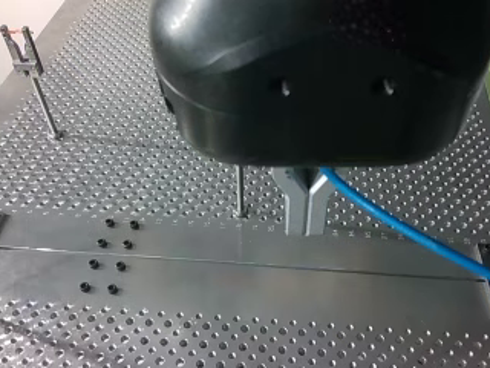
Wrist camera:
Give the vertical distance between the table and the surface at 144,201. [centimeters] ~0.0 centimeters
